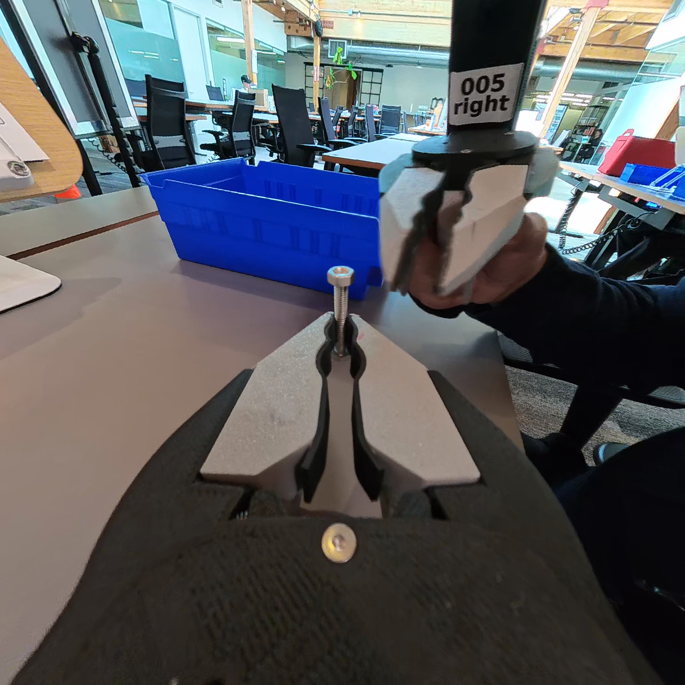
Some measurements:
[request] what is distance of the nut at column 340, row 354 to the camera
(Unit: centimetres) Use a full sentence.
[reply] Looking through the camera, the nut at column 340, row 354 is about 14.0 cm away.
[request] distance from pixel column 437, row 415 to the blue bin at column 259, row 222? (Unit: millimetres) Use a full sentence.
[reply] A string stretched from pixel column 437, row 415 to the blue bin at column 259, row 222 would measure 310 mm.
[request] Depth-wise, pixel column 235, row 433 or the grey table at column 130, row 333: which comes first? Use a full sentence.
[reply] Out of pixel column 235, row 433 and the grey table at column 130, row 333, closest to the camera is pixel column 235, row 433.
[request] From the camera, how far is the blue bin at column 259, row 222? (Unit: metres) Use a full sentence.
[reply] From the lens, the blue bin at column 259, row 222 is about 0.321 m away.
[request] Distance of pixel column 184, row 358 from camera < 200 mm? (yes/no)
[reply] No.
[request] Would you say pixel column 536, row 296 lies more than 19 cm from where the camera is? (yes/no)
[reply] Yes.
